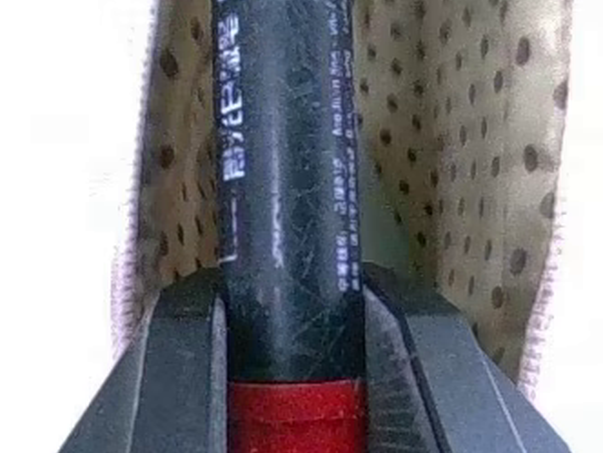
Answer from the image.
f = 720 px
Operator: What distance is the spot at pixel (x=306, y=115) from the camera at?
[A] 0.145 m
[B] 0.088 m
Robot: [B]
Operator: i need the depth for the spot at pixel (x=349, y=273)
[A] 0.088 m
[B] 0.058 m
[C] 0.025 m
[D] 0.038 m
Robot: [A]
Operator: What depth does the camera see the spot at pixel (x=213, y=373) at?
[A] 0.069 m
[B] 0.115 m
[C] 0.189 m
Robot: [A]
Operator: How far away from the viewer does the spot at pixel (x=271, y=30) sit?
[A] 0.156 m
[B] 0.049 m
[C] 0.087 m
Robot: [C]
Operator: Quick one: depth of the spot at pixel (x=215, y=301)?
[A] 0.020 m
[B] 0.084 m
[C] 0.041 m
Robot: [B]
